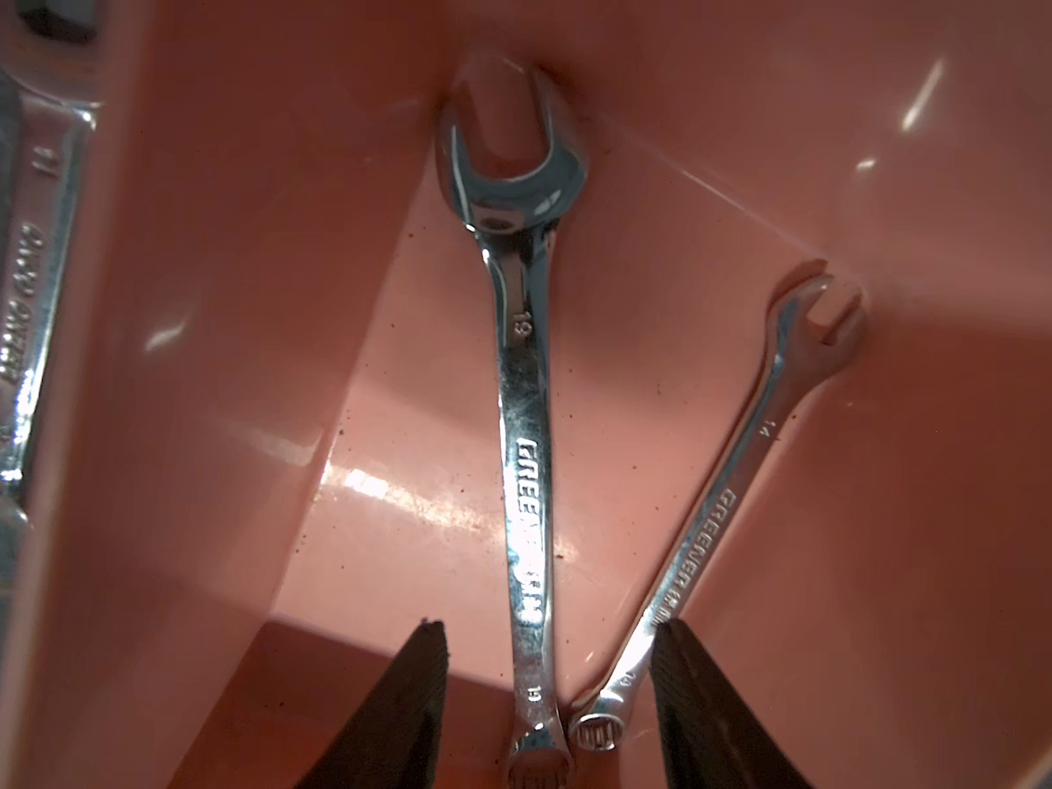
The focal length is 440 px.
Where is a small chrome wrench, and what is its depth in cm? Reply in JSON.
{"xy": [807, 357], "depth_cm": 13.7}
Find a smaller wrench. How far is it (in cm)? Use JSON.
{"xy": [52, 70], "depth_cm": 9.5}
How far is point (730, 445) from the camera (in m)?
0.145
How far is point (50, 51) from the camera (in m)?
0.095
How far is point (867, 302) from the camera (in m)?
0.134
